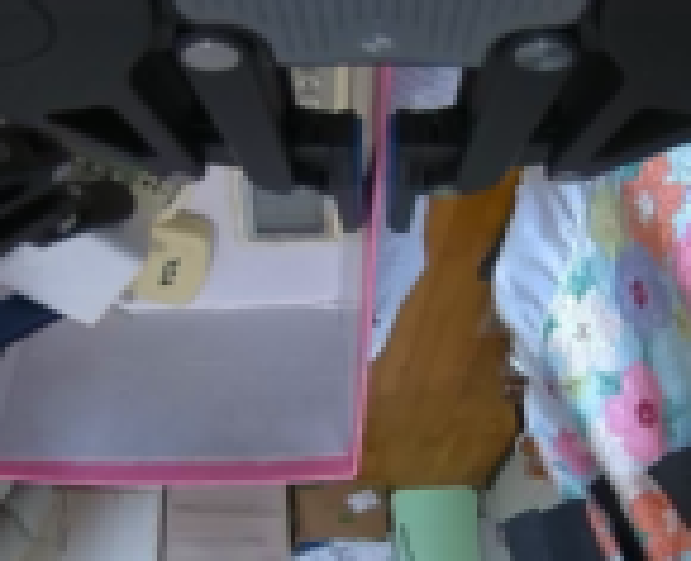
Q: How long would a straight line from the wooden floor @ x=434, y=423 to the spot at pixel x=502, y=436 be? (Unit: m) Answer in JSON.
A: {"answer_m": 0.32}
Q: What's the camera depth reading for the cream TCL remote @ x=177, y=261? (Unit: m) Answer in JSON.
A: {"answer_m": 0.28}
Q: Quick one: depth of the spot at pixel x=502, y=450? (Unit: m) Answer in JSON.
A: {"answer_m": 2.10}
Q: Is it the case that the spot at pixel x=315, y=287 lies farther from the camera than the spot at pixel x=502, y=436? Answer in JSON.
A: {"answer": false}
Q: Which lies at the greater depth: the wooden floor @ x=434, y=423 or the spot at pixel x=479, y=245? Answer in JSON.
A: {"answer": "wooden floor @ x=434, y=423"}
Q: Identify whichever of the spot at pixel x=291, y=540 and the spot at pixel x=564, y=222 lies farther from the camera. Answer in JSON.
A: {"answer": "spot at pixel x=291, y=540"}
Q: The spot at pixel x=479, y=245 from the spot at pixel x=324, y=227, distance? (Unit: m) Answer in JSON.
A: {"answer_m": 1.08}
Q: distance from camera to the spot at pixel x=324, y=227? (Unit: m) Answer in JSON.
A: {"answer_m": 0.27}
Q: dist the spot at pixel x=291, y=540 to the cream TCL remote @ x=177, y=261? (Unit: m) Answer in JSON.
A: {"answer_m": 1.94}
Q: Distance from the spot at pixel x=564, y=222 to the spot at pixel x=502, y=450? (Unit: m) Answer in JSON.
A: {"answer_m": 1.36}
